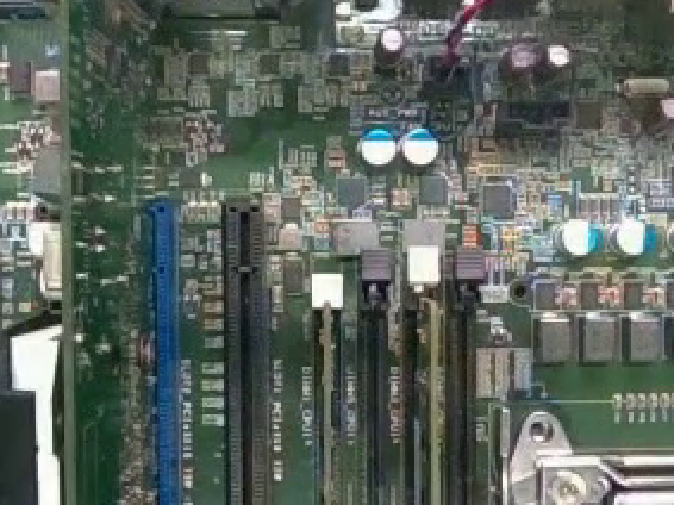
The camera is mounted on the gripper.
From the look of it, the spot at <356, 70> is 22cm from the camera.
The spot at <53, 108> appears at a camera distance of 22cm.
From the viewpoint of this photo, the spot at <532, 141> is 22cm away.
The estimated distance from the spot at <432, 5> to the spot at <356, 70> is 2cm.
The photo places the spot at <239, 27> at a depth of 22cm.
The photo places the spot at <215, 13> at a depth of 22cm.
The estimated distance from the spot at <532, 141> to the spot at <53, 108> is 11cm.
The spot at <432, 5> has a depth from the camera of 21cm.
